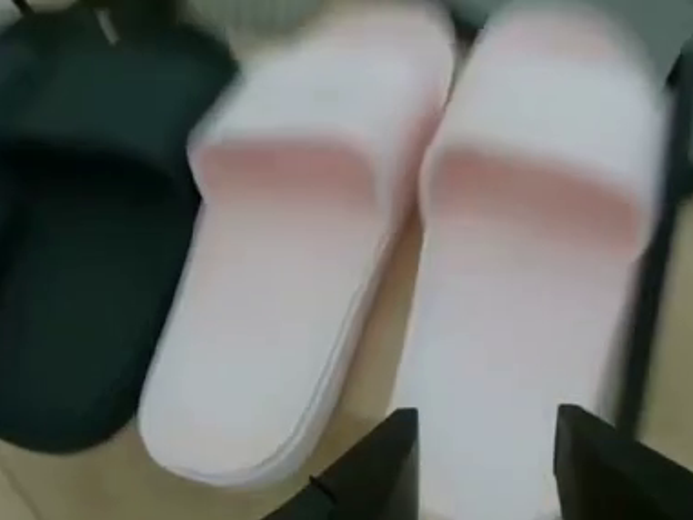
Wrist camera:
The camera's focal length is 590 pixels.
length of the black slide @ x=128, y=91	7.6 inches
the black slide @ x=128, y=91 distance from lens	10.3 inches
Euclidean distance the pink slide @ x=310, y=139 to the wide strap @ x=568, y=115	4.1 inches
